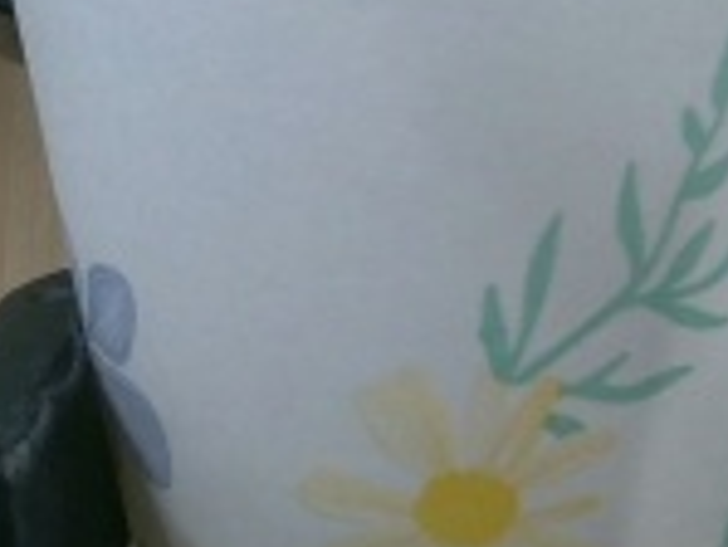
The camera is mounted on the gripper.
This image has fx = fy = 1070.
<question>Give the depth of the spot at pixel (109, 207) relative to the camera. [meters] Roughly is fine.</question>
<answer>Approximately 0.07 m.</answer>
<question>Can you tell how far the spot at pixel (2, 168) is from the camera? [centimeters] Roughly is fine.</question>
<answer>Approximately 28 cm.</answer>
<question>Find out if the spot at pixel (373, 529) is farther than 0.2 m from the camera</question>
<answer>No.</answer>
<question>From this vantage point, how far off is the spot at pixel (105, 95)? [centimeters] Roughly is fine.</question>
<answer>Approximately 7 cm.</answer>
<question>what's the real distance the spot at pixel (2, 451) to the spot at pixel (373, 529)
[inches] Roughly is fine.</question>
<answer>Approximately 1 in.</answer>
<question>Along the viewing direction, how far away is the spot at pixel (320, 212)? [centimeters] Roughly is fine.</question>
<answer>Approximately 6 cm.</answer>
